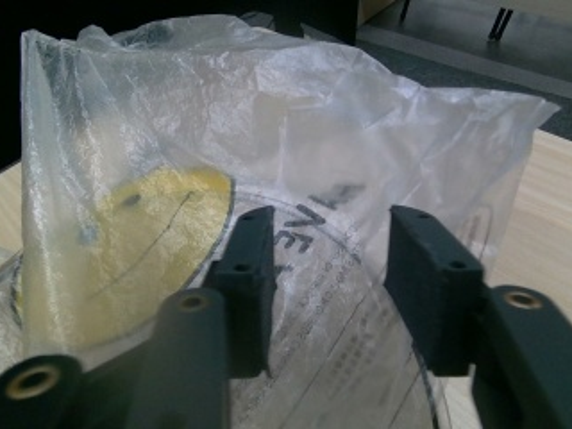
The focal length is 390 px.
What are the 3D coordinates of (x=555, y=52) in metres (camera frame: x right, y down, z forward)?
(1.036, -0.623, 1.449)

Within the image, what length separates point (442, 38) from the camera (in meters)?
1.62

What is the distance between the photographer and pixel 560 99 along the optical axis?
1292 millimetres

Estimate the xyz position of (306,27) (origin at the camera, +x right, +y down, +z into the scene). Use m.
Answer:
(0.068, -0.610, 1.261)

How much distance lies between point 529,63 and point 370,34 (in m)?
0.66

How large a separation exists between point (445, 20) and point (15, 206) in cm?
184.4

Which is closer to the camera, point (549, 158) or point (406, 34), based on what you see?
point (549, 158)

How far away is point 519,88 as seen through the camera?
4.453 feet

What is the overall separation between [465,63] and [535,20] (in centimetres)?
43.5

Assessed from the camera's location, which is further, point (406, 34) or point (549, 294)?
point (406, 34)

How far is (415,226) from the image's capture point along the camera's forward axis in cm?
7.6

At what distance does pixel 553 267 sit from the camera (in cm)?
27.6

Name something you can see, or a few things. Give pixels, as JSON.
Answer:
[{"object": "bag", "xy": [322, 117]}]

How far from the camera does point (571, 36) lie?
1.50 m

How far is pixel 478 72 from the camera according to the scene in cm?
144.6

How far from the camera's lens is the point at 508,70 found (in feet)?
4.69

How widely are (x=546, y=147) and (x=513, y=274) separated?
14.6 cm
